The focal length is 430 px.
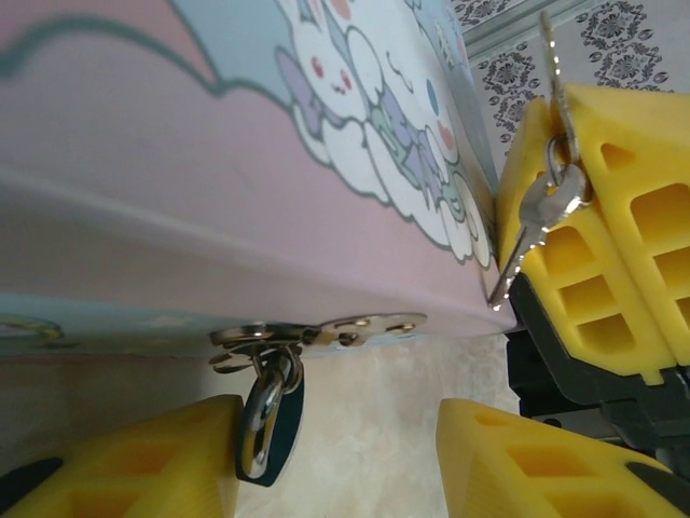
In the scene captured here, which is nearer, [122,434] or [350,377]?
[122,434]

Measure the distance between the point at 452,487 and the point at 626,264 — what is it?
0.06 metres

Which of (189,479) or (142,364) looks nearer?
(189,479)

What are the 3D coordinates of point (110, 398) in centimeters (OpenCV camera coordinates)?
(-4.9, 2.9, 9.1)

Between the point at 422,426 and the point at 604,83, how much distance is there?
55.3 cm

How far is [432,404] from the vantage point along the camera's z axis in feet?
0.78

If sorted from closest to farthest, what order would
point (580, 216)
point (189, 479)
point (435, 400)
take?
1. point (189, 479)
2. point (580, 216)
3. point (435, 400)

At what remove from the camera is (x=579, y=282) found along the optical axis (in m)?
0.10

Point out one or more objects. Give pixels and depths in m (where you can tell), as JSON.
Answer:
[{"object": "key", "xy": [534, 221], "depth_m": 0.084}, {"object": "metal hasp", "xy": [323, 332]}, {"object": "light-blue cartoon tin", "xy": [216, 162]}, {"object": "padlock", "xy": [270, 423]}]

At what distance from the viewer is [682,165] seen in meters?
0.07

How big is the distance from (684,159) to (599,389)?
0.06m

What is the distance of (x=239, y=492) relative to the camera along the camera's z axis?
0.11m

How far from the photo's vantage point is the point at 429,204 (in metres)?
0.07

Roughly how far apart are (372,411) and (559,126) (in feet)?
0.44

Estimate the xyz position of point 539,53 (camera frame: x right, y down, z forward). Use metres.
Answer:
(0.284, -0.295, 0.592)

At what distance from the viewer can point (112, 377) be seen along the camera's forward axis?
92 millimetres

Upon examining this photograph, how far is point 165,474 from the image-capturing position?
6.0 centimetres

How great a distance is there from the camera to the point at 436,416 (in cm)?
23.7
